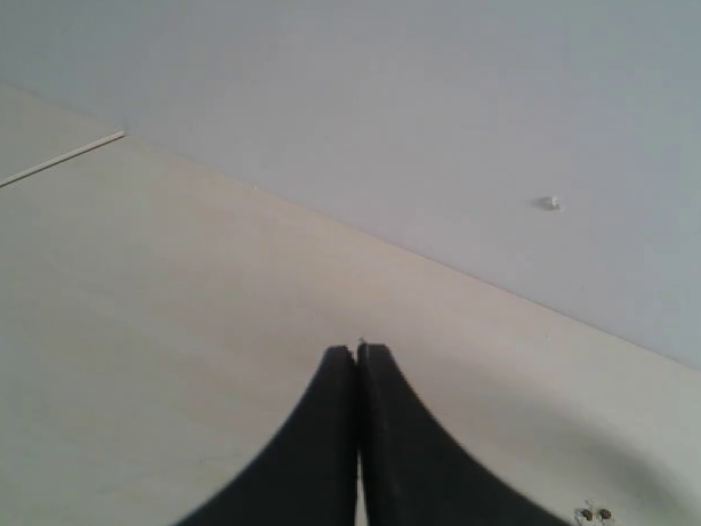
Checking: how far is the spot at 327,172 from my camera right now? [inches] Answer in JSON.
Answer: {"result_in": 26.3}
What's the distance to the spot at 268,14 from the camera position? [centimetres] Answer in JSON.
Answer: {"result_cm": 58.6}
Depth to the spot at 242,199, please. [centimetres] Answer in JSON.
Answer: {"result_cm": 66.6}
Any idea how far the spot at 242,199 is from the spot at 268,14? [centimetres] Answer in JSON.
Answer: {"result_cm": 20.8}
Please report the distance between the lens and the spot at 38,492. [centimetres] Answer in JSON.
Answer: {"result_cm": 29.4}
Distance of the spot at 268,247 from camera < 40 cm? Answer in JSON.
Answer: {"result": false}
